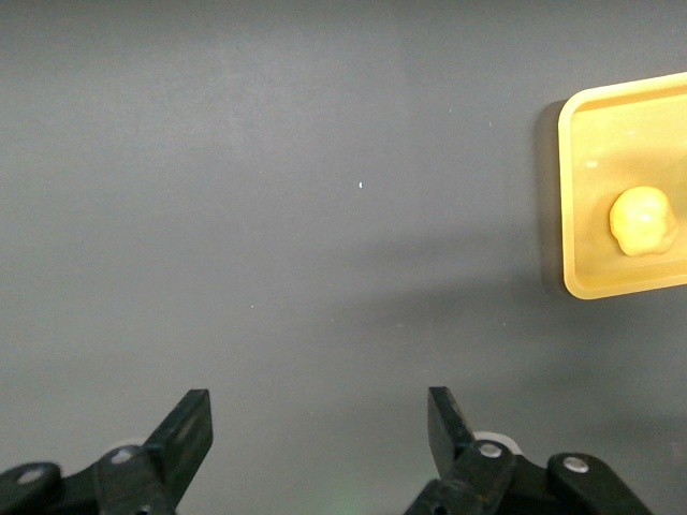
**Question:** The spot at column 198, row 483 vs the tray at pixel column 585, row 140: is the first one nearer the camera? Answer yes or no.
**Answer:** no

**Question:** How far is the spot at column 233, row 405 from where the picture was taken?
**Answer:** Its depth is about 61.1 centimetres.

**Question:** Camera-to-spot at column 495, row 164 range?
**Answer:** Around 52.9 centimetres.

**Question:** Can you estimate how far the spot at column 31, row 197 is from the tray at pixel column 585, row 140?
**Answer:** It's about 70.8 centimetres.

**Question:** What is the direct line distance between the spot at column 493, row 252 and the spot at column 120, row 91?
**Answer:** It's about 51.1 centimetres.

